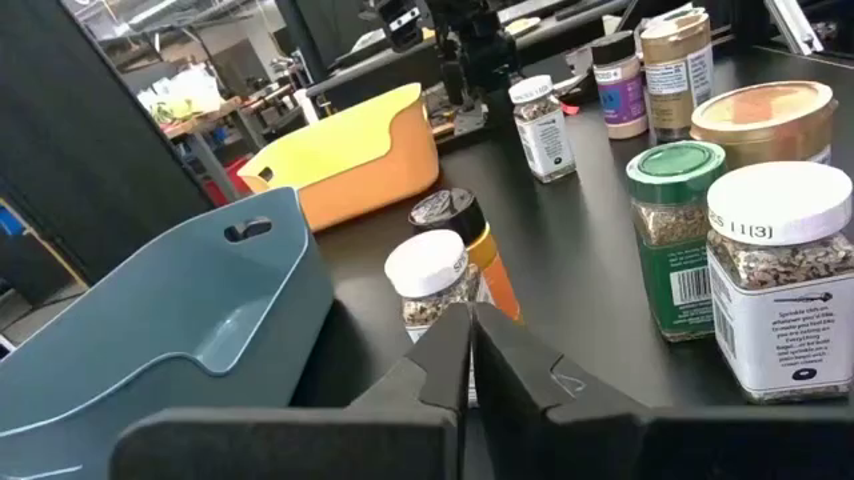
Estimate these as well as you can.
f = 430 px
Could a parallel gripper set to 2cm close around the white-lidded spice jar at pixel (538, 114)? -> no
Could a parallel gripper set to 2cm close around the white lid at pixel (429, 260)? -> no
